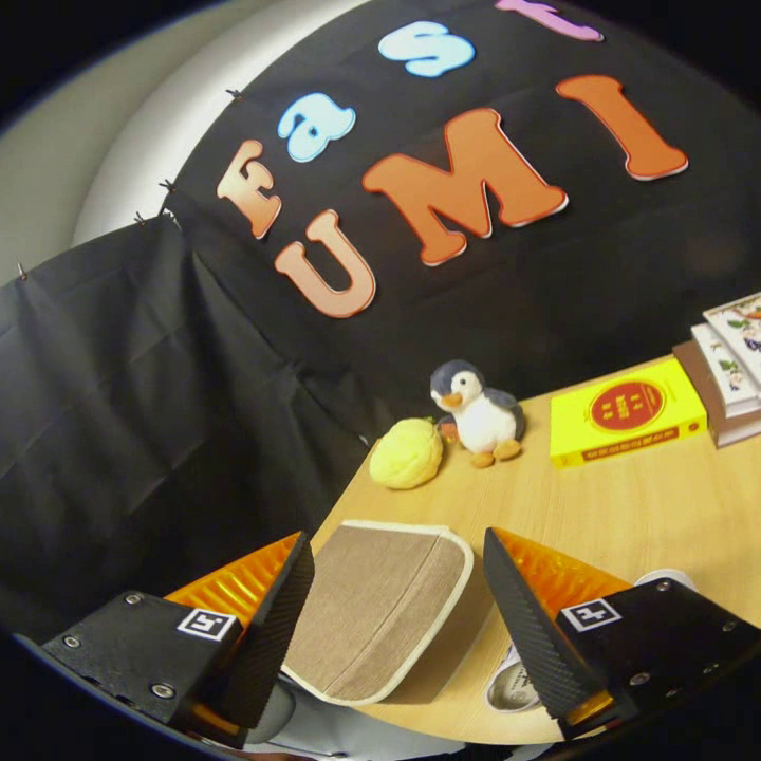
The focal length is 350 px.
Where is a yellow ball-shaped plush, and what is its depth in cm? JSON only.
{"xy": [406, 458], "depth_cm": 67.8}
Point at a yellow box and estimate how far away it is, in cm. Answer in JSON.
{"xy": [636, 410], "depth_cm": 46.1}
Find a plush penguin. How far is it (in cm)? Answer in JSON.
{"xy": [486, 415], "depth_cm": 61.7}
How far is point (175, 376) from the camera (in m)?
0.987
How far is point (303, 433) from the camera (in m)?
1.164
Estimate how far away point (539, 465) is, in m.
0.554
